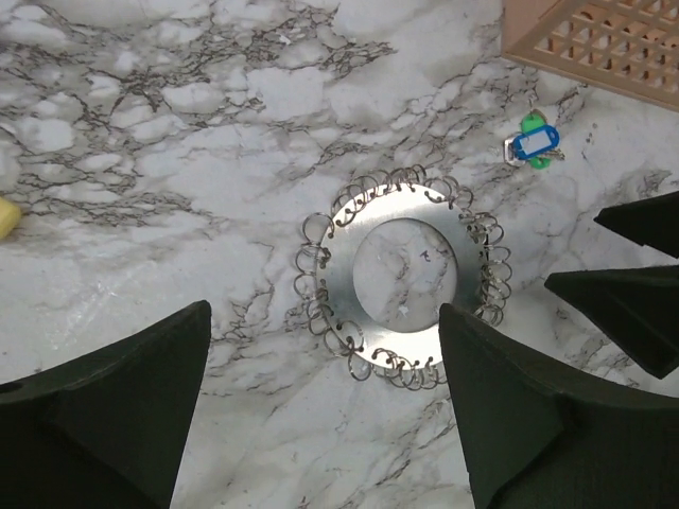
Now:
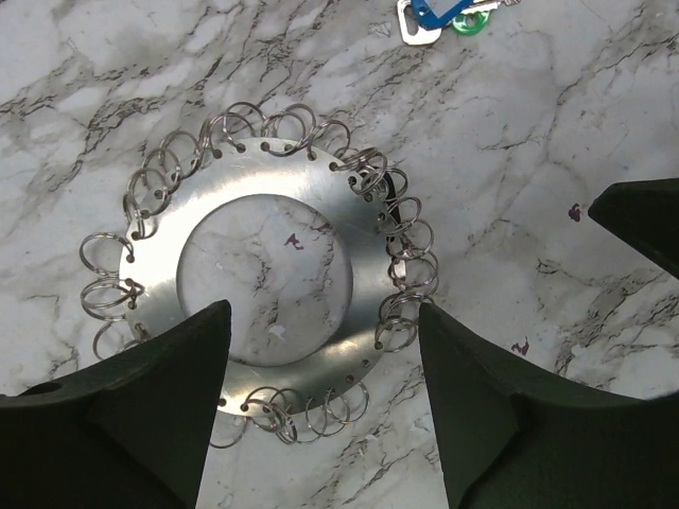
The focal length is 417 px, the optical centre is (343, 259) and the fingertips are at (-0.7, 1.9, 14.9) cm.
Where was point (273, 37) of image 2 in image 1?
[438, 136]
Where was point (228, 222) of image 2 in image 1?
[390, 231]
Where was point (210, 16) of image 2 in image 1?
[407, 114]
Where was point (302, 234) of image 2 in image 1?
[431, 252]
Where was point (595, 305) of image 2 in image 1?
[585, 346]
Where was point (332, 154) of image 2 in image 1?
[461, 209]
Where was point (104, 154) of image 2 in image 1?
[329, 168]
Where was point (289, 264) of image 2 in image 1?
[419, 269]
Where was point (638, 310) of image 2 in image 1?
[608, 356]
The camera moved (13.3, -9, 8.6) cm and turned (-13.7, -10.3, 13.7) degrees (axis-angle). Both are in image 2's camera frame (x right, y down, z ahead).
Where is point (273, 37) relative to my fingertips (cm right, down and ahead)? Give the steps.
Match in image 1: (438, 136)
Lens distortion: small
With the camera's turn undone = (438, 136) rotated by (13.7, 10.3, -13.7) degrees = (486, -27)
Parallax in x = 486 - 273 = 213 px
Pixels from centre = 486 - 343 = 143 px
Depth = (focal length · move right - pixels from centre · move ahead) / parallax = (417 · 13.3 - 143 · 8.6) / 213 = (5546.1 - 1229.8) / 213 = 4316.3 / 213 = 20.3 cm
Right of the camera = (x - centre x) · depth / focal length = (273 - 343) · 20.3 / 417 = -3.4 cm
Down from the camera = (y - centre y) · depth / focal length = (37 - 259) · 20.3 / 417 = -10.8 cm
From the fingertips = (right, down, depth) - fingertips = (-3.4, -10.8, 20.3) - (-0.7, 1.9, 14.9) = (-2.7, -12.7, 5.4) cm
Would the fingertips close on that exact spot? no
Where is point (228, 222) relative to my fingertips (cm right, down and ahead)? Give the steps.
Match in image 1: (390, 231)
Lens distortion: small
With the camera's turn undone = (390, 231) rotated by (13.7, 10.3, -13.7) degrees = (451, 104)
Parallax in x = 451 - 228 = 223 px
Pixels from centre = 451 - 343 = 108 px
Depth = (focal length · move right - pixels from centre · move ahead) / parallax = (417 · 13.3 - 108 · 8.6) / 223 = (5546.1 - 928.8) / 223 = 4617.3 / 223 = 20.7 cm
Right of the camera = (x - centre x) · depth / focal length = (228 - 343) · 20.7 / 417 = -5.7 cm
Down from the camera = (y - centre y) · depth / focal length = (222 - 259) · 20.7 / 417 = -1.8 cm
From the fingertips = (right, down, depth) - fingertips = (-5.7, -1.8, 20.7) - (-0.7, 1.9, 14.9) = (-5.0, -3.7, 5.8) cm
Would the fingertips close on that exact spot? no
